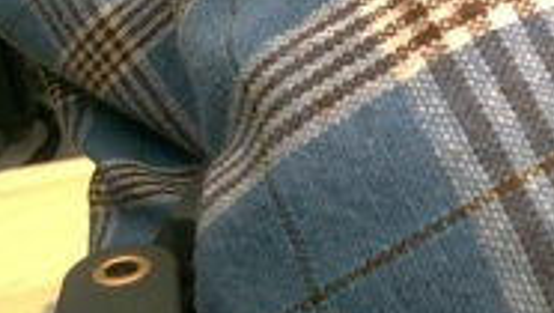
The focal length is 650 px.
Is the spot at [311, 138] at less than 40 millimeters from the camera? Nope.
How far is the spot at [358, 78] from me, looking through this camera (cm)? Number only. 6.3
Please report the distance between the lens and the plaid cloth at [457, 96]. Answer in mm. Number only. 59
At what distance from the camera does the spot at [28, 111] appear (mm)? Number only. 1714
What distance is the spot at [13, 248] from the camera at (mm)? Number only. 453
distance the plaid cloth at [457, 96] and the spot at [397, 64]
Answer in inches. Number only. 0.3
